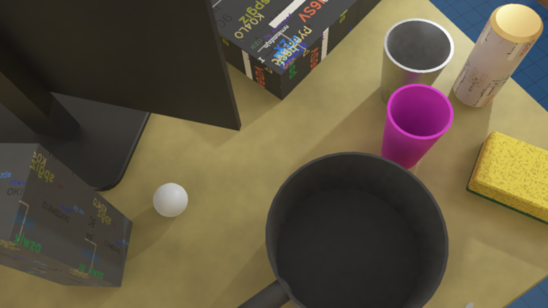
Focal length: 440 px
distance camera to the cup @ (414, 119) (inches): 20
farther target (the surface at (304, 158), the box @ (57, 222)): surface at (304, 158)
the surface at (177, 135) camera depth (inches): 23
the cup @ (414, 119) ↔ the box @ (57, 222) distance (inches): 15
